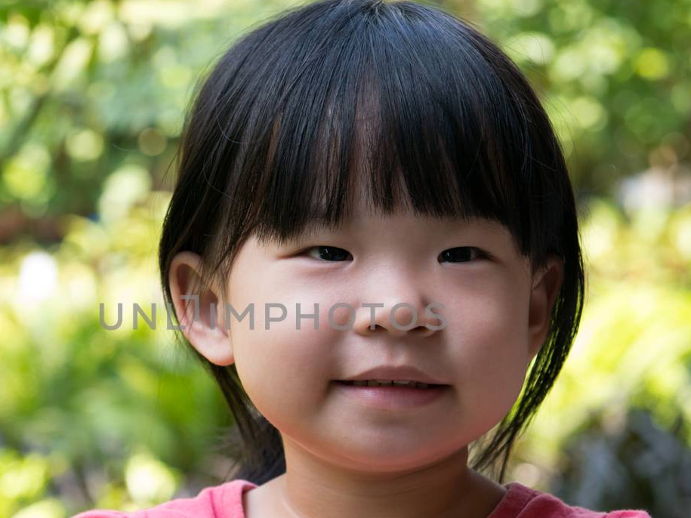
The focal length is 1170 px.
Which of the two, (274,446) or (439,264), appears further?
(274,446)

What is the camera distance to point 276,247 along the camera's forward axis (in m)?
1.02

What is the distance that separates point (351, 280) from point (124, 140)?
677cm

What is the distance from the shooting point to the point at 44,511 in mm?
4150

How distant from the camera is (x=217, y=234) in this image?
3.62ft

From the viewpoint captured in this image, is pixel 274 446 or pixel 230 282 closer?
pixel 230 282

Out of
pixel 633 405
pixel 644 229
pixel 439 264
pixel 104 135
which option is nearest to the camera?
pixel 439 264

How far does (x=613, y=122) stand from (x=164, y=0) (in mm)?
7493

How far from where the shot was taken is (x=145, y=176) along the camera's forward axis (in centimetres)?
1026

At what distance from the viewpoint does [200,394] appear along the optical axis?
5788mm

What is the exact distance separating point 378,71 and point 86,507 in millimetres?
4037

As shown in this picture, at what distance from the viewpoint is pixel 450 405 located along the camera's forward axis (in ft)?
3.25

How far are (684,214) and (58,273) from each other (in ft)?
18.8

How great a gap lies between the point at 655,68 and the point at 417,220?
7814mm

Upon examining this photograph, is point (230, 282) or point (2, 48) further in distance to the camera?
point (2, 48)

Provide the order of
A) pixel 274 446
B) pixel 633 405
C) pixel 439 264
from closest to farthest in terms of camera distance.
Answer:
pixel 439 264, pixel 274 446, pixel 633 405

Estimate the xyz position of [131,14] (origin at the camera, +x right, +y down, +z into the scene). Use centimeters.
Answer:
(-62, -71, 339)

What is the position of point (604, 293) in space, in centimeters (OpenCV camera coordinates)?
(179, 24, 818)

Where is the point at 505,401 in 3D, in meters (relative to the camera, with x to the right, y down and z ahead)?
(0.14, 0.12, 1.02)

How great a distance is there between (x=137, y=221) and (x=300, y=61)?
306 inches

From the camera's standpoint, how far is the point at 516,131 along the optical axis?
1056mm

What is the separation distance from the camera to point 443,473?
3.60 ft

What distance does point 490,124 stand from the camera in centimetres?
104
